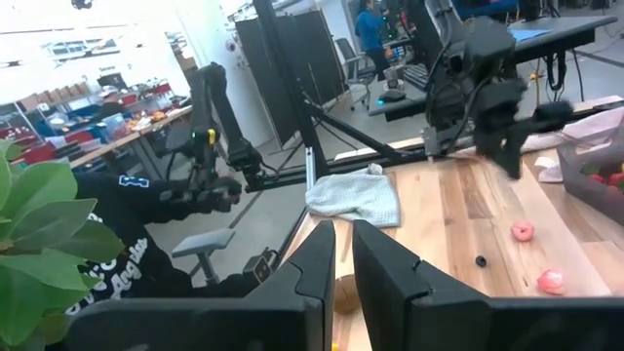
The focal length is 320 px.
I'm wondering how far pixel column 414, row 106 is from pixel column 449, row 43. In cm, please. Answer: 62.2 centimeters
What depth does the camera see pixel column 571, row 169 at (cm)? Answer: 51.0 centimeters
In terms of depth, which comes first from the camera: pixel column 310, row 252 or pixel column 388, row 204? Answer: Pixel column 310, row 252
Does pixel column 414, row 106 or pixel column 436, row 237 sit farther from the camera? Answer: Pixel column 414, row 106
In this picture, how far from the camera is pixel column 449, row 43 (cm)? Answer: 55.5 centimeters
